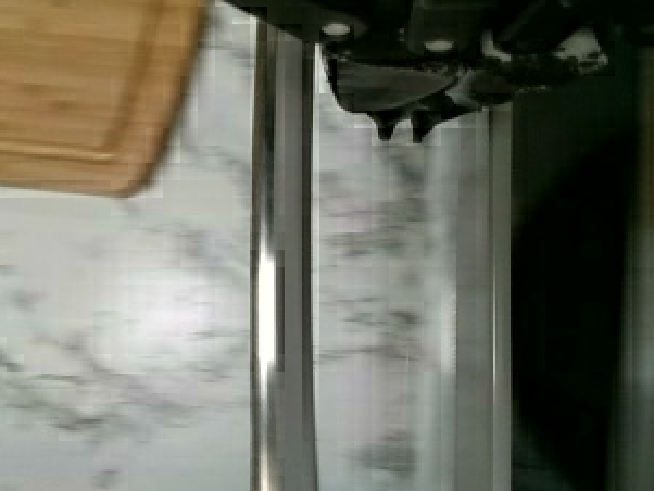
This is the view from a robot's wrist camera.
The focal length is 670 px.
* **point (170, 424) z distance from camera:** 14.2 inches
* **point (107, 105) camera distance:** 13.9 inches
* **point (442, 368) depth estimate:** 14.4 inches
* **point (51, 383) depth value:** 14.1 inches
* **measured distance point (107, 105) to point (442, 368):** 9.0 inches
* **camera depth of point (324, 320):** 14.4 inches
